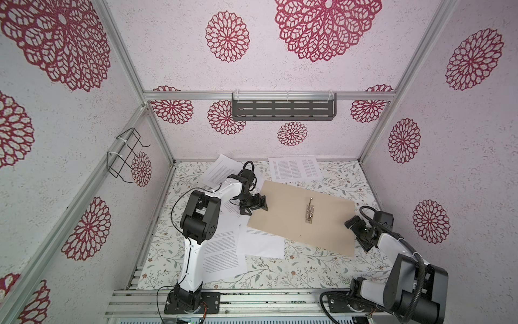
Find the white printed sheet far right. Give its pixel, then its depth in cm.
(302, 169), 119.5 cm
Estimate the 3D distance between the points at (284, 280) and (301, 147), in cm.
74.6
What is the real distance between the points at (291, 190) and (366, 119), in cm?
55.4
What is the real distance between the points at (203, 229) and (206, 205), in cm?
7.9
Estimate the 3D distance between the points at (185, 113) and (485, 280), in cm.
130.9
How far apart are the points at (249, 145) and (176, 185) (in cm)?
47.5
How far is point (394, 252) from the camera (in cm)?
54.1
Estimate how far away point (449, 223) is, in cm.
71.7
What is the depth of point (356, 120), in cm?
108.1
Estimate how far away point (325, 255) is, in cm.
87.2
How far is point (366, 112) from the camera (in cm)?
104.4
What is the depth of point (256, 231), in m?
0.935
